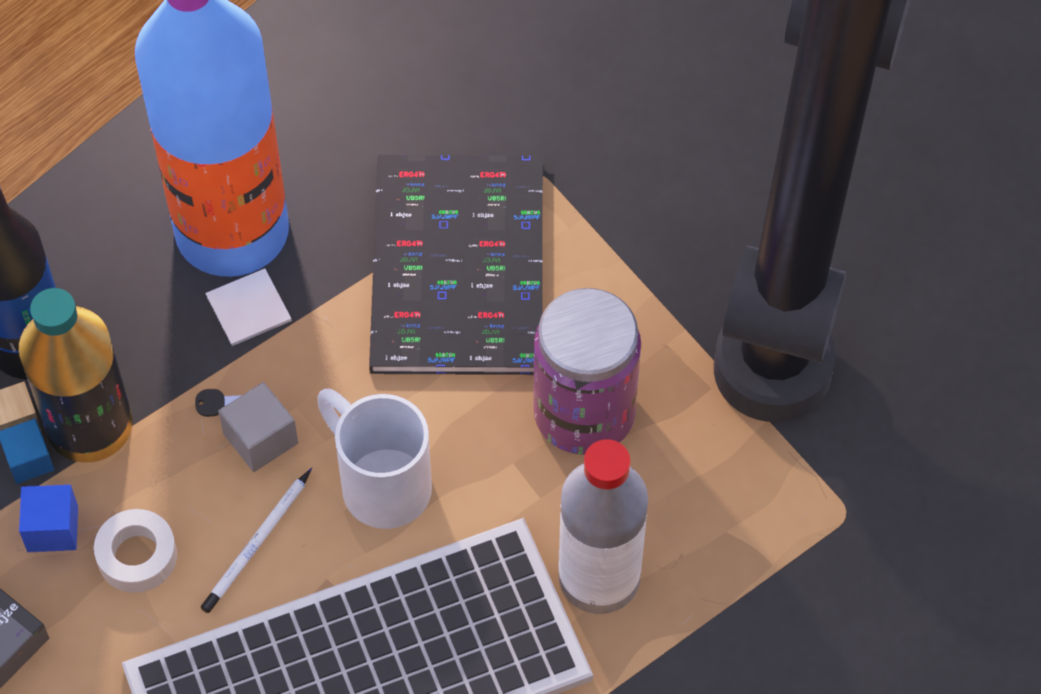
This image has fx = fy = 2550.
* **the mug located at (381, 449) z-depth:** 1.9 m
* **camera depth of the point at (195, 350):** 1.9 m
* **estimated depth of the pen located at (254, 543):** 1.8 m
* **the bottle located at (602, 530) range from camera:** 1.7 m
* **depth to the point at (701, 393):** 1.9 m
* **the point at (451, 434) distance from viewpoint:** 1.9 m
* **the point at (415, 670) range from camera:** 1.8 m
